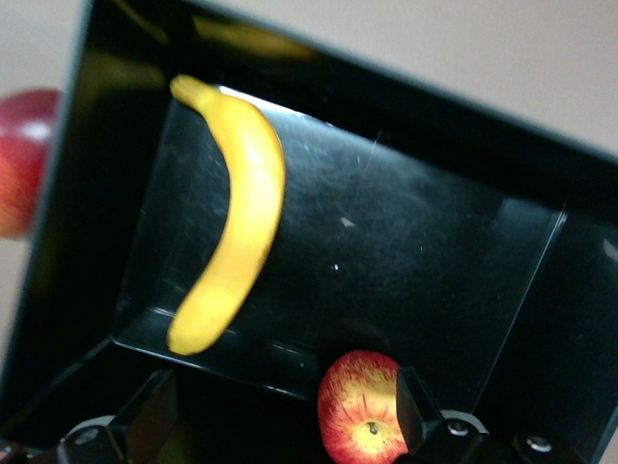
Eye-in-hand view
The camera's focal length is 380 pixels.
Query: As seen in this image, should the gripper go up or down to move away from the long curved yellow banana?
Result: down
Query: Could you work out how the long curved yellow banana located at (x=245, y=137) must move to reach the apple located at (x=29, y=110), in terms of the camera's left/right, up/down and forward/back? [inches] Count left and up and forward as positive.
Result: [4.9, 0.5, -0.4]
